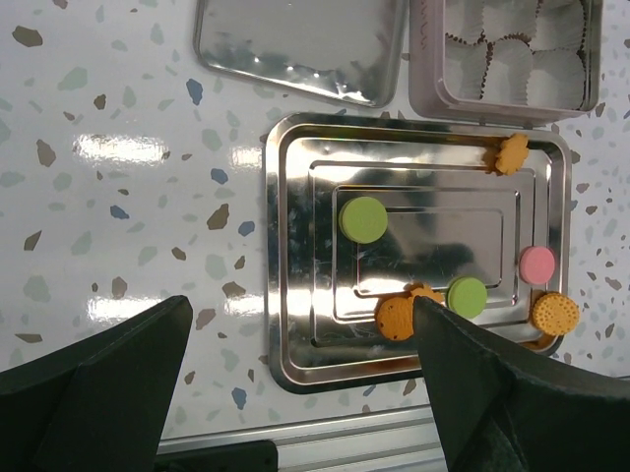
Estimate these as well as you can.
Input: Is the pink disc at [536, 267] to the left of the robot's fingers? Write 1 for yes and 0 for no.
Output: 0
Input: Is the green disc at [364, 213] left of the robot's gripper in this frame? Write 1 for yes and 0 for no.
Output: 0
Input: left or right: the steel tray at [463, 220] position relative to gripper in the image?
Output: right
